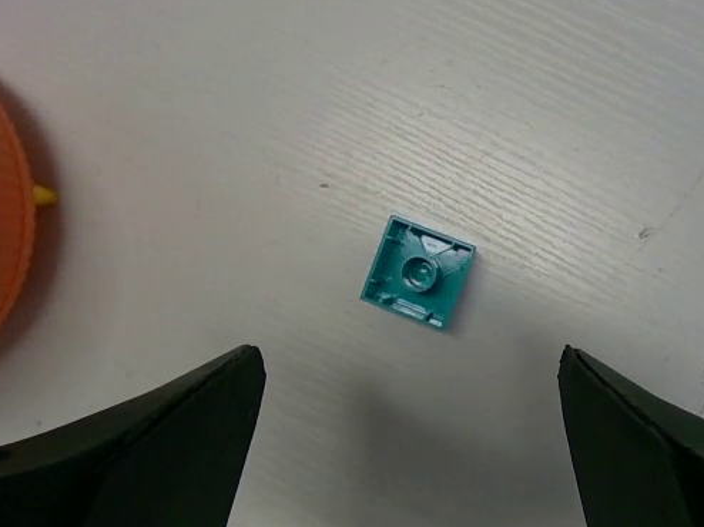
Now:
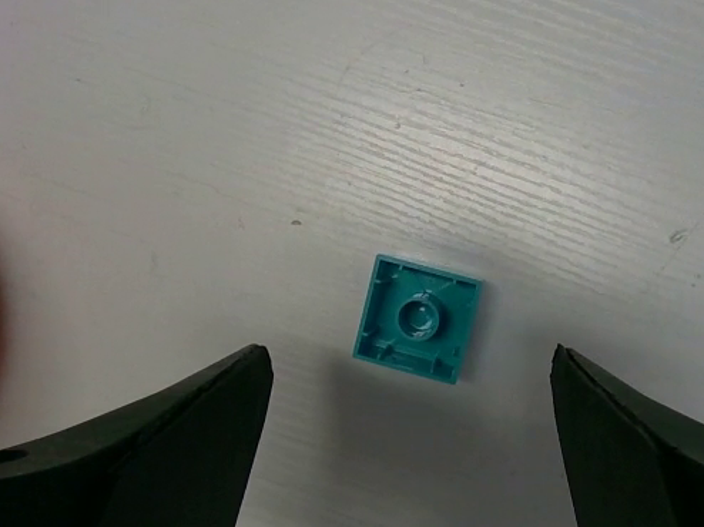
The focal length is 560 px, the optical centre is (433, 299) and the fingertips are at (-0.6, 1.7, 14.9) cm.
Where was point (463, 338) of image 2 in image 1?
[454, 297]
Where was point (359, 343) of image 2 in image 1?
[367, 288]
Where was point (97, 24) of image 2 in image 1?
[179, 1]
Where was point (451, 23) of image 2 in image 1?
[475, 34]
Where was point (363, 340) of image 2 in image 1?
[371, 285]
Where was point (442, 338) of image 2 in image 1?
[436, 295]
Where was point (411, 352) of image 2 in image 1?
[408, 304]
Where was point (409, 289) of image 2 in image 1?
[414, 249]
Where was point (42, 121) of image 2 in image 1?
[118, 76]
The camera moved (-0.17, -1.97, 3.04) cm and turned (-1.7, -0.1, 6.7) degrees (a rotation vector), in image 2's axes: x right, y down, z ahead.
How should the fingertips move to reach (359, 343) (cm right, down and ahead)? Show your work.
Same point in image 1: (367, 288)
Lens distortion: small
Corrected for the turn = (367, 288) rotated by (1.7, 0.1, -6.7) degrees = (366, 279)
Shift in y = 279 - 343 = -64 px
Pixels from centre = 279 - 299 = -20 px
Depth = (focal length * move down - pixels from centre * move ahead) / shift = (560 * (-1.97) - (-20) * 3.04) / (-64) = (-1103.2 - (-60.8)) / (-64) = -1042.4 / (-64) = 16.3 cm
Right of the camera = (x - centre x) * depth / focal length = (359 - 433) * 16.3 / 560 = -2.2 cm
Down from the camera = (y - centre y) * depth / focal length = (343 - 299) * 16.3 / 560 = 1.3 cm
Offset = (right, down, depth) - fingertips = (-2.2, 1.3, 16.3) - (-0.6, 1.7, 14.9) = (-1.6, -0.4, 1.4) cm
Would closing now pinch that exact spot? maybe
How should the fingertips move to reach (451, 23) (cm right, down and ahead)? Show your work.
Same point in image 1: (475, 34)
Lens distortion: small
Corrected for the turn = (475, 34) rotated by (1.7, 0.1, -6.7) degrees = (444, 10)
Shift in y = 10 - 23 = -13 px
Pixels from centre = 10 - 299 = -289 px
Depth = (focal length * move down - pixels from centre * move ahead) / shift = (560 * (-1.97) - (-289) * 3.04) / (-13) = (-1103.2 - (-878.56)) / (-13) = -224.64 / (-13) = 17.3 cm
Right of the camera = (x - centre x) * depth / focal length = (451 - 433) * 17.3 / 560 = 0.6 cm
Down from the camera = (y - centre y) * depth / focal length = (23 - 299) * 17.3 / 560 = -8.5 cm
Offset = (right, down, depth) - fingertips = (0.6, -8.5, 17.3) - (-0.6, 1.7, 14.9) = (1.2, -10.2, 2.4) cm
Would closing now pinch that exact spot? no
